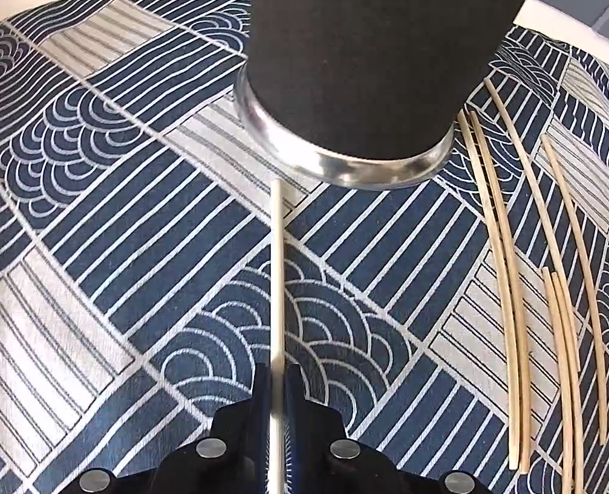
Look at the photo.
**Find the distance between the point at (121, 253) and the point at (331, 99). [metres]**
0.102

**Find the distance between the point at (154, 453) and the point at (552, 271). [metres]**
0.202

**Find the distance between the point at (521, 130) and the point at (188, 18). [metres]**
0.233

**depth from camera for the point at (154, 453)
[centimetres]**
10.8

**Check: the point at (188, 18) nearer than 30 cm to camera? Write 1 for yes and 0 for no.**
1

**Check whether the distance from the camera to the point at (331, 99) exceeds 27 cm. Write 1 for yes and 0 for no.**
0

